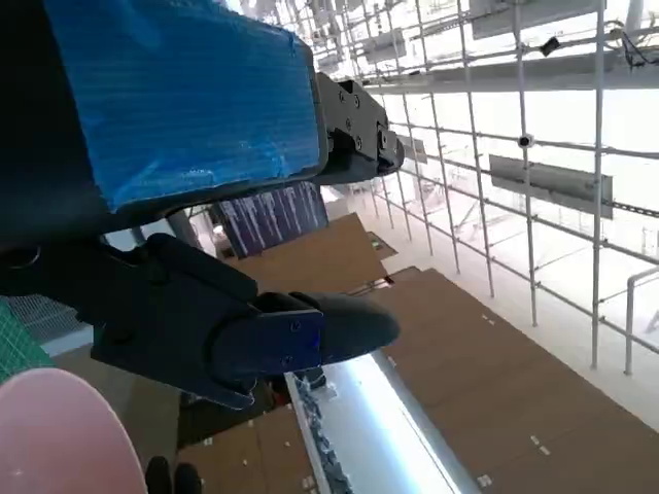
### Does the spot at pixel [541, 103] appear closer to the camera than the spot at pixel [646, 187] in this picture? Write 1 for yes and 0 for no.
0

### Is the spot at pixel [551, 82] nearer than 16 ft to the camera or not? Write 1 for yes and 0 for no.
1

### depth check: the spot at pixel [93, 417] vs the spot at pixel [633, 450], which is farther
The spot at pixel [633, 450].

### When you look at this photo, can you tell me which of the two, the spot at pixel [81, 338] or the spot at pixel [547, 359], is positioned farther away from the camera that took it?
The spot at pixel [547, 359].

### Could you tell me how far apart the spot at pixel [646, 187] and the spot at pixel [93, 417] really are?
9.8 ft.

